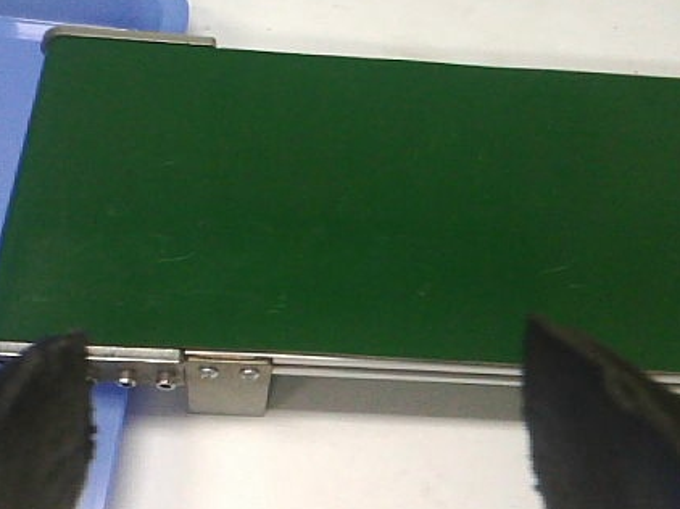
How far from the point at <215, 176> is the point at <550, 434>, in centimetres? ~23.7 cm
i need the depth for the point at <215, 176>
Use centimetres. 32.6 cm or so.
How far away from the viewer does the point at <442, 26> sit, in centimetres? Depth: 47.8 cm.
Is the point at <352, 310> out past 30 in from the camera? No.
